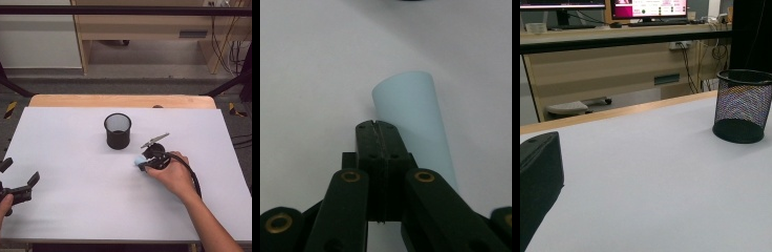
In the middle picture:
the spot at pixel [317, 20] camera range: 15 cm.
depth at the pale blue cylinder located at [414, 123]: 10 cm.
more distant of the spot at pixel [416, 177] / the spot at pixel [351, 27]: The spot at pixel [351, 27].
